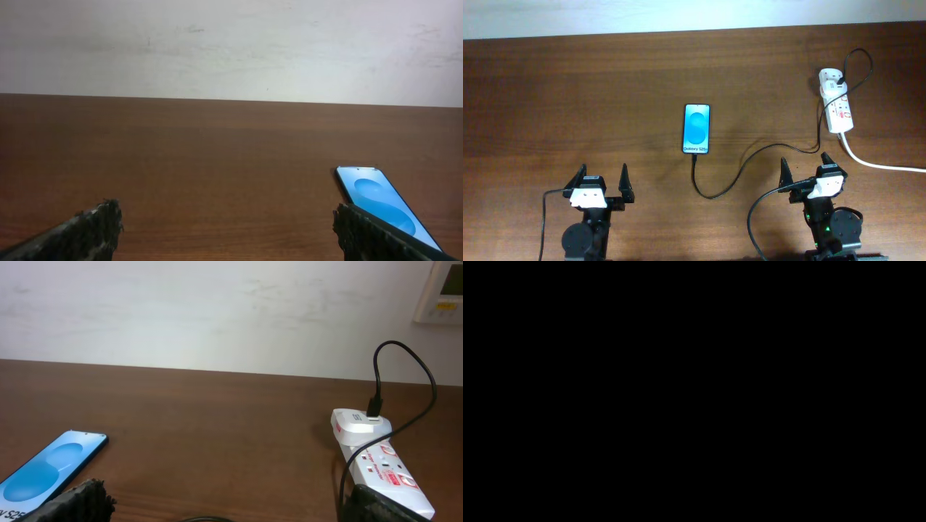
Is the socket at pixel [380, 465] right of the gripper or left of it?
Right.
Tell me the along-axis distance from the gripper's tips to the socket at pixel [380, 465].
0.183 m.
